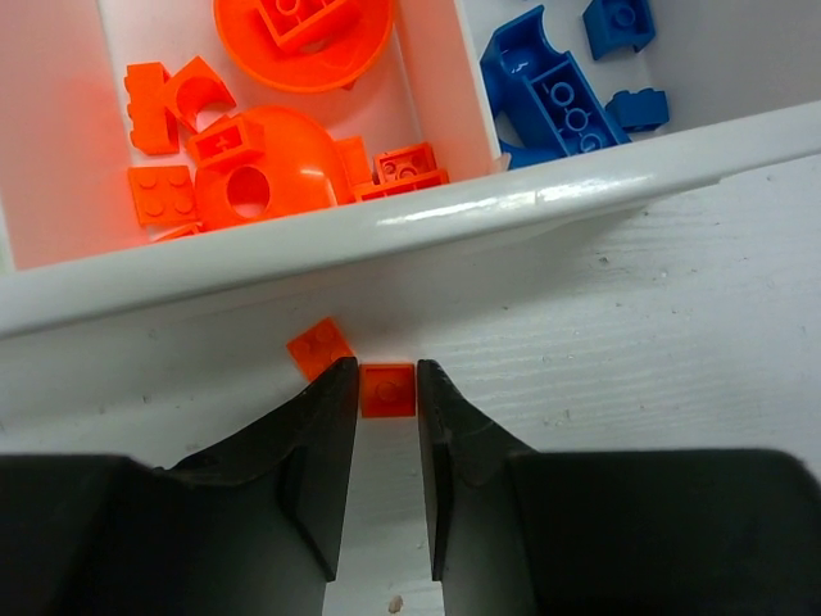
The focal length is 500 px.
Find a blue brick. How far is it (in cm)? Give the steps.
Location: (617, 25)
Opposite edges: (587, 31), (652, 19)
Size in the image = √((652 − 587)² + (31 − 19)²) = 66 px
Actual size ≈ 1.9 cm
Distance from the camera = focal length × actual size / size in the image = 500 × 1.9 / 66 = 14.4 cm
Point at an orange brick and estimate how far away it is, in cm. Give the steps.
Location: (386, 384)
Opposite edges: (388, 365), (388, 417)
Size in the image = 417 − 365 = 52 px
Actual size ≈ 1.6 cm
Distance from the camera = focal length × actual size / size in the image = 500 × 1.6 / 52 = 15.4 cm
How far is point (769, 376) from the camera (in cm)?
16.4
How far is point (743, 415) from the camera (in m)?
0.163
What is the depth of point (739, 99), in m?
0.131
